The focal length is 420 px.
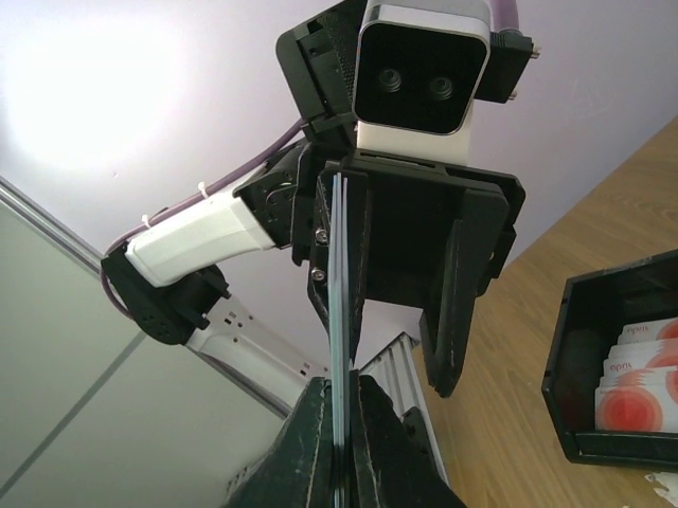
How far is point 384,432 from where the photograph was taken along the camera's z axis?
0.216 ft

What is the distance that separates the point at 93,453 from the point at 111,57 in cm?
89.8

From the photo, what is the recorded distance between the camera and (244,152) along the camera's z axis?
72.7cm

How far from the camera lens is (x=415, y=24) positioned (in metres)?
0.132

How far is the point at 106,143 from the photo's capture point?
2.378 feet

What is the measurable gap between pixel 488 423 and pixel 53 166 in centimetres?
82.7

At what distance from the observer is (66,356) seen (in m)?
0.900

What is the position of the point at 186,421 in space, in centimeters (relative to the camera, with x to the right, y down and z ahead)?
(-36.1, 39.0, 96.7)

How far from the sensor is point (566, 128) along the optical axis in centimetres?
70.2

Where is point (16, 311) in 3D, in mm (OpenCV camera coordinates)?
(-679, 117, 859)

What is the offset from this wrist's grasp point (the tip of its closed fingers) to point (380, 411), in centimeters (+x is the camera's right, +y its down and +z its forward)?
(0.7, -0.5, -2.3)

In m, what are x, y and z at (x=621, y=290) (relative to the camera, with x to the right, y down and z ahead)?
(0.290, 0.036, 0.424)

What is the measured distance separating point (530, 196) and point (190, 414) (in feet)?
2.848

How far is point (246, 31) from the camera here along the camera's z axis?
0.657 meters

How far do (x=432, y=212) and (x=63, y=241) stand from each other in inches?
32.83

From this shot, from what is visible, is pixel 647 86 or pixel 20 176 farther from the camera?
pixel 20 176

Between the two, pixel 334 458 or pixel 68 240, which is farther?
pixel 68 240

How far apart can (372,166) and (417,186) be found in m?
0.020

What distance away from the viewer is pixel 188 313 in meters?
0.445

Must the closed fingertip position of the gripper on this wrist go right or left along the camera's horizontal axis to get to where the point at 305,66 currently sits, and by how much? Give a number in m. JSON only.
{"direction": "left", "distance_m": 0.021}

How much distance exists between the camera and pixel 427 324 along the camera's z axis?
0.182 metres

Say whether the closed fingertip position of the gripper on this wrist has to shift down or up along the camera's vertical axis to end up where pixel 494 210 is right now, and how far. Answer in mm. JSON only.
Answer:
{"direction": "up", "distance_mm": 51}

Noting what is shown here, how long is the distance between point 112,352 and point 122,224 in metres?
0.309

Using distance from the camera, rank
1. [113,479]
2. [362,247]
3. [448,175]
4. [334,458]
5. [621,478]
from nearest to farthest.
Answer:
[334,458], [362,247], [448,175], [621,478], [113,479]

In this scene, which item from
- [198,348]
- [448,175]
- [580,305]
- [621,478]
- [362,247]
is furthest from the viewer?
[198,348]

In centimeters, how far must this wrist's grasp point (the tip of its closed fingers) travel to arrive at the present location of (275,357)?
40.3

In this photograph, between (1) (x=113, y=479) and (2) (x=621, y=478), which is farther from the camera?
(1) (x=113, y=479)
